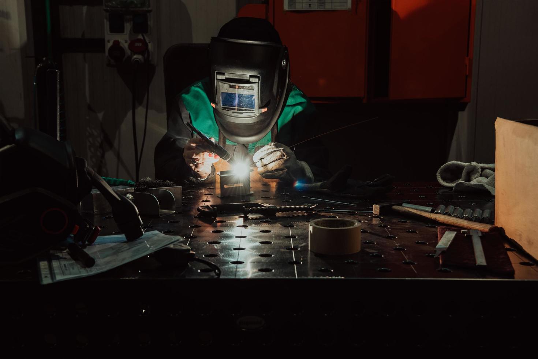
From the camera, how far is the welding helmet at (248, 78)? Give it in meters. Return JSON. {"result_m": 1.66}
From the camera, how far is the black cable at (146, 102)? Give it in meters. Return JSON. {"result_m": 2.63}
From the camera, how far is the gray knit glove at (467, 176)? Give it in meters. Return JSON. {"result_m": 1.72}
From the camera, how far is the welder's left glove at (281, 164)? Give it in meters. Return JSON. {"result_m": 1.72}
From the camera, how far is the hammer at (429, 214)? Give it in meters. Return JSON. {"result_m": 1.37}
